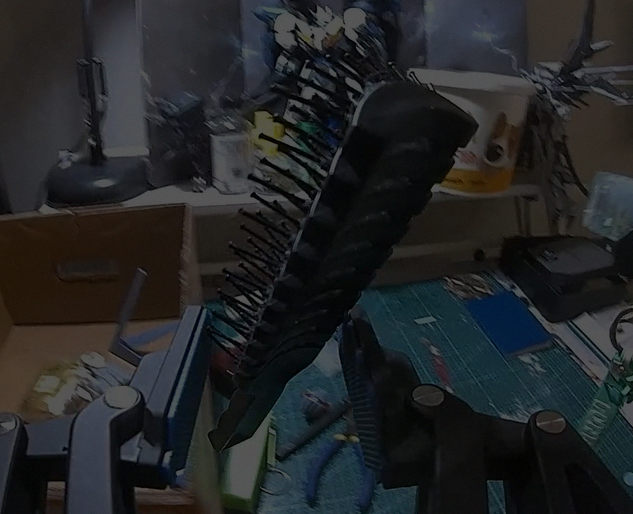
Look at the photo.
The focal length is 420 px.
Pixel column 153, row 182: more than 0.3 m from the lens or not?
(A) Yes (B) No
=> A
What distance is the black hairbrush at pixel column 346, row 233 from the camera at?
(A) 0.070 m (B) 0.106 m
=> A
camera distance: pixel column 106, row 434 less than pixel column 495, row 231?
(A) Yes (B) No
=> A
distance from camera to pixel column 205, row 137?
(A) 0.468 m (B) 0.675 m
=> A
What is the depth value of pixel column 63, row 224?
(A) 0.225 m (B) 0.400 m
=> B
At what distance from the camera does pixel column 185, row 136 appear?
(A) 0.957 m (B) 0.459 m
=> B
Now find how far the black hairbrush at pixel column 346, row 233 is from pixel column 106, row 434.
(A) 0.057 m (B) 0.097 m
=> A
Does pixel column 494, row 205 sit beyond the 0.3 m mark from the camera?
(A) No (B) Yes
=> B
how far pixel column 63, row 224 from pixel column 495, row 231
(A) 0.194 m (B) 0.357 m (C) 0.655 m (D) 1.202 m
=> C
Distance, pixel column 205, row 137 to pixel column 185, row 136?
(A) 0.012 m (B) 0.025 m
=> B
